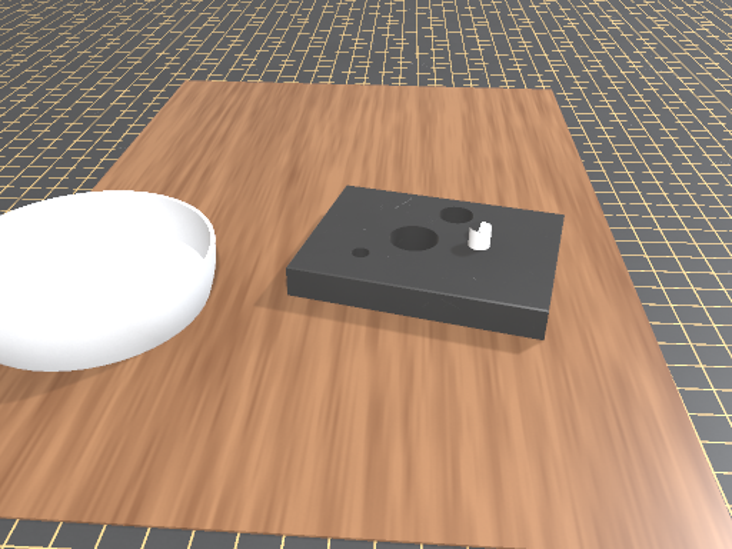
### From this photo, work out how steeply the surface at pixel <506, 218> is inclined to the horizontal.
Approx. 0 degrees.

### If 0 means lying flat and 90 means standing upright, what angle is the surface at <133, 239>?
Approx. 0 degrees.

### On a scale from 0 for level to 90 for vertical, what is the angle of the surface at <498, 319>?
Approx. 90 degrees.

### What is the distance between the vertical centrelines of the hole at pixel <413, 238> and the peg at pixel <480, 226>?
Approx. 2.4 cm.

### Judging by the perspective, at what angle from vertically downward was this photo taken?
Approx. 57 degrees.

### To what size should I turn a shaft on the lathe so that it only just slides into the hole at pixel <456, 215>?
Approx. 1.4 cm.

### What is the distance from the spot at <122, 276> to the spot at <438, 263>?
Approx. 11.6 cm.

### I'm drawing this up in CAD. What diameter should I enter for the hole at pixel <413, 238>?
Approx. 1.9 cm.

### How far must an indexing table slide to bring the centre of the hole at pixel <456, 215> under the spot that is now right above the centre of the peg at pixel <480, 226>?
Approx. 2.4 cm.

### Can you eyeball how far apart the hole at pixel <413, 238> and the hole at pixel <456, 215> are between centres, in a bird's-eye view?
Approx. 2.6 cm.

